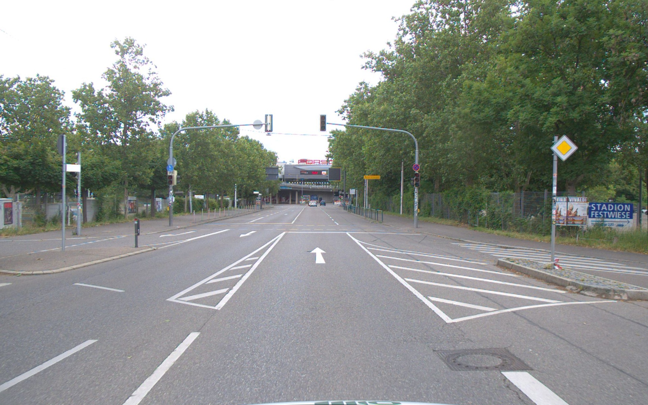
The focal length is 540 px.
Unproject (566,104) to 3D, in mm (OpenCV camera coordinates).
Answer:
(9276, -3512, 21291)

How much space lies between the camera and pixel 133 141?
3475cm

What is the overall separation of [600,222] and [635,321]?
1790 centimetres

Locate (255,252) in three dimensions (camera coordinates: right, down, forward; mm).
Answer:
(-2252, 1560, 16741)

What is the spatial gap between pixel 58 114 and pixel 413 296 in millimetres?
59007

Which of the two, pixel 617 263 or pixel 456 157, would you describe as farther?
pixel 456 157

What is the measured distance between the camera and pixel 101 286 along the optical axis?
32.6ft

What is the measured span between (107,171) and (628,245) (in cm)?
2589

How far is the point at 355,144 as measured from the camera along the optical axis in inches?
2744

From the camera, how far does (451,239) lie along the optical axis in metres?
24.9

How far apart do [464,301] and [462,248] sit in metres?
11.7

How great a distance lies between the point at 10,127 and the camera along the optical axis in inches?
2414

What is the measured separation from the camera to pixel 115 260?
14.4 meters

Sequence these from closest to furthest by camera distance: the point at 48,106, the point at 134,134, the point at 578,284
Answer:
1. the point at 578,284
2. the point at 134,134
3. the point at 48,106

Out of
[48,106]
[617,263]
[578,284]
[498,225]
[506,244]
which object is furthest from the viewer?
[48,106]

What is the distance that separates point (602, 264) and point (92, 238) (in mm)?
19296

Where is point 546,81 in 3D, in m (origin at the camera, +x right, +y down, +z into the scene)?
(9.64, -4.97, 24.15)

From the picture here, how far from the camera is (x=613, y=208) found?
23.8 meters

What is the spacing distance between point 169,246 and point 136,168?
19.1m

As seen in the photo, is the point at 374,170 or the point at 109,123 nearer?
the point at 109,123

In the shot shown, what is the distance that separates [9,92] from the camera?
184ft

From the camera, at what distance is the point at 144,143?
34.8 m

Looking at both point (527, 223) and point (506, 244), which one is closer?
point (506, 244)
